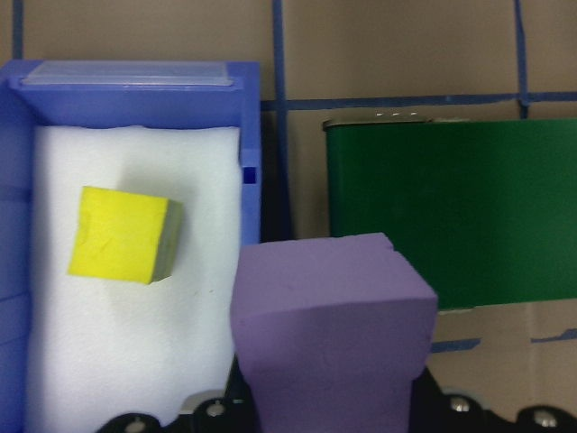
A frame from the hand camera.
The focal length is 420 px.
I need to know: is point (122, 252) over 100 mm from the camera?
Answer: yes
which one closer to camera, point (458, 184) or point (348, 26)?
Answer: point (458, 184)
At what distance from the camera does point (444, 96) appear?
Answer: 409 mm
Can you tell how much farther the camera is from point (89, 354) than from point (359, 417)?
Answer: 209 mm
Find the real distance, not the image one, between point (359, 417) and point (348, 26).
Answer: 370 mm
